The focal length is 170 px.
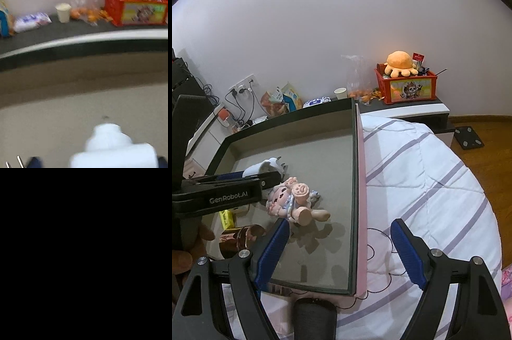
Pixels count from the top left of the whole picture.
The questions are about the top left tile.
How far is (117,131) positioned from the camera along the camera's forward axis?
0.404 ft

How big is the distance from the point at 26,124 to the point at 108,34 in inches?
28.27

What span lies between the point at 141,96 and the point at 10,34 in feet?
2.711

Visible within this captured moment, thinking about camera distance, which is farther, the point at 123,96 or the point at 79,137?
the point at 123,96

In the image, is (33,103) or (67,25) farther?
(67,25)

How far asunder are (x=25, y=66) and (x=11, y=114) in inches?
2.16

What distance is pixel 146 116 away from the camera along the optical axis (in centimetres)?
16.6

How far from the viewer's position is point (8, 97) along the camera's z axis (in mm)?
182

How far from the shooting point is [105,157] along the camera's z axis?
9.4 centimetres

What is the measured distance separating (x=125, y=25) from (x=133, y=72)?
0.750 metres

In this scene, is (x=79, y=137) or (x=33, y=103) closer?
(x=79, y=137)

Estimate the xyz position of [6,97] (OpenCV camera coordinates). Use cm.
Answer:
(-9.0, 1.3, 18.2)

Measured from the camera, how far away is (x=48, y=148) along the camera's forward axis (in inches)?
5.83

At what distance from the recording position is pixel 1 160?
5.51 inches

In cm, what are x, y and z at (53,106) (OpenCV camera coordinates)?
(-3.2, 2.4, 17.6)

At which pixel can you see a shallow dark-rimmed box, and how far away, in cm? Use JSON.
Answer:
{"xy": [73, 54], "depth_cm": 16.5}

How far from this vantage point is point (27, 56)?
0.512ft

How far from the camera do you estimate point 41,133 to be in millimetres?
158
